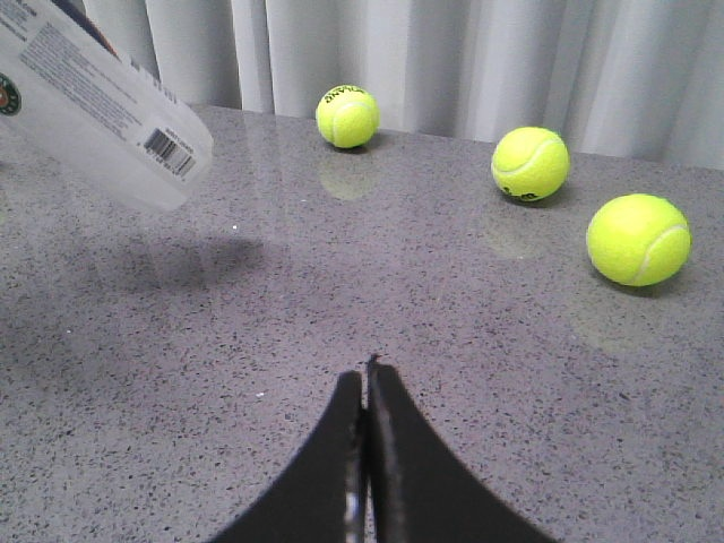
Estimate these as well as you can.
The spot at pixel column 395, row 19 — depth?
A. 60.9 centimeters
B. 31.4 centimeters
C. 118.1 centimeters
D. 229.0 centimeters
A

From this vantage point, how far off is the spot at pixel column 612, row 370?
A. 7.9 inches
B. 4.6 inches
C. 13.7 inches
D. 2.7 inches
C

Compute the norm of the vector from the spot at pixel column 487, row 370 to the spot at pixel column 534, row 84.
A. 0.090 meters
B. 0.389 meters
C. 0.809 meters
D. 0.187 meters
B

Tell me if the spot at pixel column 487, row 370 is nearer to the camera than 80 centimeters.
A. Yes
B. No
A

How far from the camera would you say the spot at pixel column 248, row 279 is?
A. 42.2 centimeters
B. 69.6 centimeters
A

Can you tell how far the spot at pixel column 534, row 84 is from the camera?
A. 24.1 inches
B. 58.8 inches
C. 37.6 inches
A

